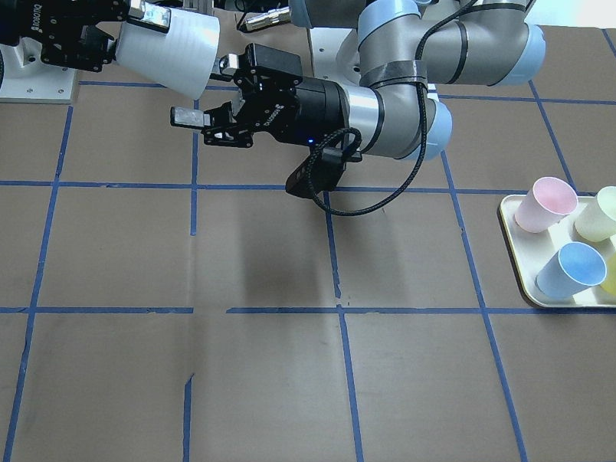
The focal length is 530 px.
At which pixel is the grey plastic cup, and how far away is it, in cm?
(182, 60), 49.2 cm
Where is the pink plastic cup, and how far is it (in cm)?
(549, 200), 93.8 cm
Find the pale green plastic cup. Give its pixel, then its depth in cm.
(613, 209), 92.4 cm
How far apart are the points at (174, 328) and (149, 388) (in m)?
0.099
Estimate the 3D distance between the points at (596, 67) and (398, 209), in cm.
62.6
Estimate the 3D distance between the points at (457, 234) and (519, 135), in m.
0.292
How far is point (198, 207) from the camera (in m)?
0.949
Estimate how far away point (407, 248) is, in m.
0.928
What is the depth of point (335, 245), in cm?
92.3
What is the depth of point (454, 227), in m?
0.949
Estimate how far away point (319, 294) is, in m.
0.871
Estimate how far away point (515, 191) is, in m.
0.988
